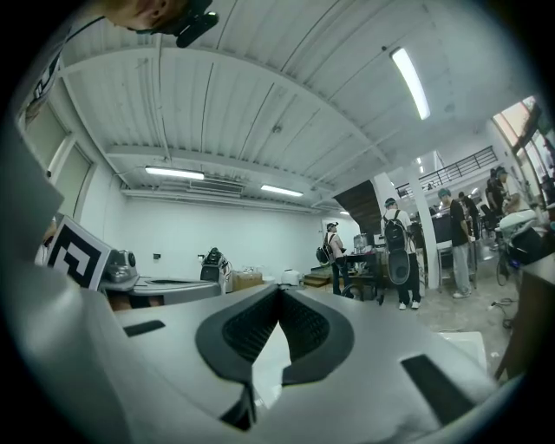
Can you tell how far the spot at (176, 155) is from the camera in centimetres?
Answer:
177
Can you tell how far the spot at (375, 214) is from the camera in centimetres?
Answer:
378
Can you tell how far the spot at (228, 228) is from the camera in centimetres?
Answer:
352
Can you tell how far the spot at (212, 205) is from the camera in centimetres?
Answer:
344
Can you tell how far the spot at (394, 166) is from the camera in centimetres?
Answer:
220
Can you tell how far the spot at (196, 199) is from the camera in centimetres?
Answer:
291
